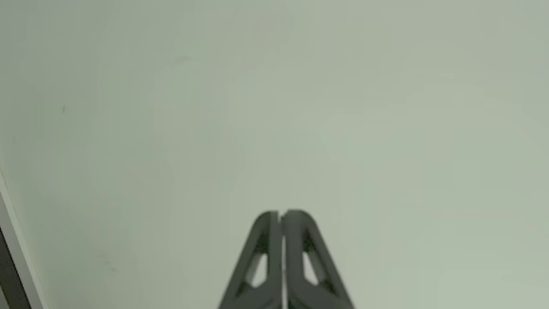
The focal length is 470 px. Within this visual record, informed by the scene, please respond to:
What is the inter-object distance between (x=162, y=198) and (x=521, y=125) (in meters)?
0.546

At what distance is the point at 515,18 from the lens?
60.0 cm

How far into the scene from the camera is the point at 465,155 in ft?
2.249

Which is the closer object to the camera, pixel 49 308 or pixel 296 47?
pixel 296 47

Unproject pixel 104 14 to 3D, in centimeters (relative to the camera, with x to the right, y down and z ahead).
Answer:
(-22.0, -18.1, 61.3)

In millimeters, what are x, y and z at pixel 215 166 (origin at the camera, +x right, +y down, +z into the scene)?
(-89, 19, 708)

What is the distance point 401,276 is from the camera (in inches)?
31.11

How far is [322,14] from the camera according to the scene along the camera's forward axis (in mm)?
606

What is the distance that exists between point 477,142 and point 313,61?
0.267m

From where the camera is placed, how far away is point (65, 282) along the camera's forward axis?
824 millimetres

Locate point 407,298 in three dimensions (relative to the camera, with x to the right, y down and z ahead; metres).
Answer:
(0.238, 0.256, 0.811)

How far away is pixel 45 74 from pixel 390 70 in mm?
476

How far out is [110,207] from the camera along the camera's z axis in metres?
0.748

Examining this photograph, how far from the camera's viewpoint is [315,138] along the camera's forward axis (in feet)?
2.240

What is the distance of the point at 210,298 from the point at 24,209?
13.77 inches

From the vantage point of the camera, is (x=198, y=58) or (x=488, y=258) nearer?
(x=198, y=58)

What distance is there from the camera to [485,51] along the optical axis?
62.0cm

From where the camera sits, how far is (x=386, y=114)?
2.172ft

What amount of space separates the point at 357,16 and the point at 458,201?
32.7 centimetres

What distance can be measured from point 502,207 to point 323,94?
34.1 cm
